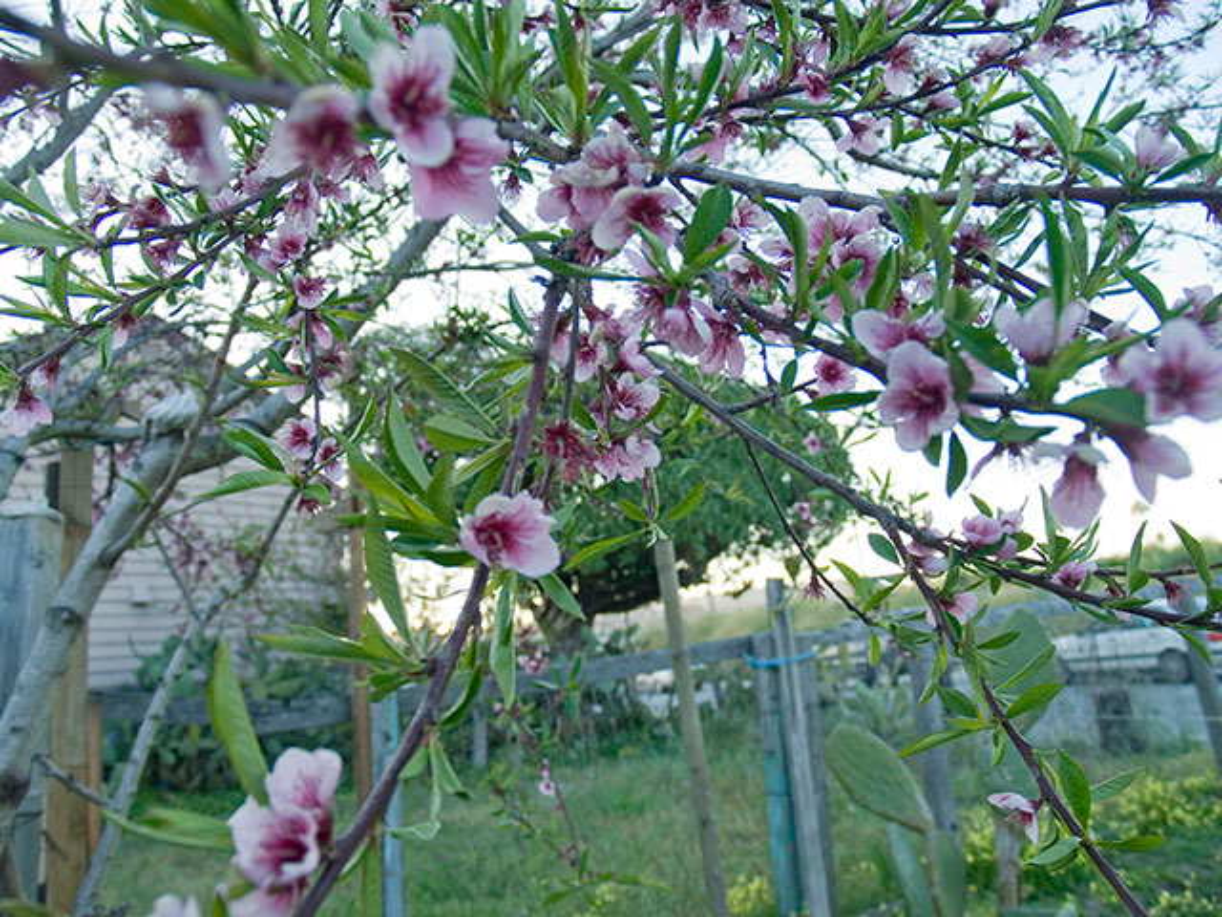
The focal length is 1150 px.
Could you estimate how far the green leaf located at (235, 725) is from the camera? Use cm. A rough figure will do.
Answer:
49
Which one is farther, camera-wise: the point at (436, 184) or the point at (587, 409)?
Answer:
point at (587, 409)
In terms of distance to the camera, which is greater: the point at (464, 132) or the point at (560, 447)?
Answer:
point at (560, 447)
